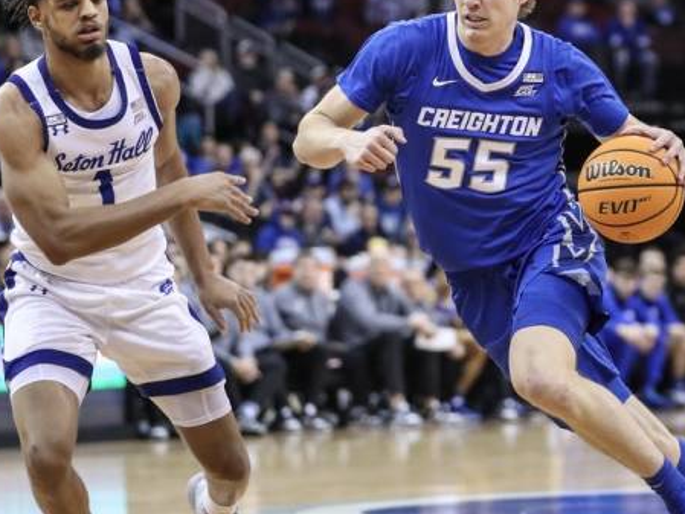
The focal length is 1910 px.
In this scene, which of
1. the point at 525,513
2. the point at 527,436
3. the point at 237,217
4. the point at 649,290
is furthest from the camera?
the point at 649,290

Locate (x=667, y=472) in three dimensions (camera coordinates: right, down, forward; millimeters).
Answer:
(979, 648, 5726)

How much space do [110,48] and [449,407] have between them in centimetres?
1042

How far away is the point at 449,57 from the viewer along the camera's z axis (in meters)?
6.31

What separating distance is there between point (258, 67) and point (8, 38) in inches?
136

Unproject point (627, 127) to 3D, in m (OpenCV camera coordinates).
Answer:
(0.95, -0.43, 6.34)

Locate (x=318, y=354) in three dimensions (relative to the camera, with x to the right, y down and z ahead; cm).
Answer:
(-20, 78, 1531)

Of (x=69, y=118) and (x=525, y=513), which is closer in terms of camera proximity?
(x=69, y=118)

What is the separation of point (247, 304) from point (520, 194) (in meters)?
0.99

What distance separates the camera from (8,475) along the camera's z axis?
1156cm

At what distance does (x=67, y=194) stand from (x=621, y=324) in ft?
36.9

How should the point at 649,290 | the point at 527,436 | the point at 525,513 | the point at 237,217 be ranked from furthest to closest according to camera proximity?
1. the point at 649,290
2. the point at 527,436
3. the point at 525,513
4. the point at 237,217

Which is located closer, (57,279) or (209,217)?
(57,279)

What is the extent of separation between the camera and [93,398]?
1401 centimetres

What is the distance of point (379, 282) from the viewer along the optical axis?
15.7 meters

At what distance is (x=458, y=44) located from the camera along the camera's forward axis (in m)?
6.33

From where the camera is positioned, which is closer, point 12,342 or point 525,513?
point 12,342

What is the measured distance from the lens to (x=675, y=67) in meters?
21.5

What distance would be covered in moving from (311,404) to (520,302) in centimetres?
947

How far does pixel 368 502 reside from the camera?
9.63 metres

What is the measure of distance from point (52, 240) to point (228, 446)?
3.36 feet

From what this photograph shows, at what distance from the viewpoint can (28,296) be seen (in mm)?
6202

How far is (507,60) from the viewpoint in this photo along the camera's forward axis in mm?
6340
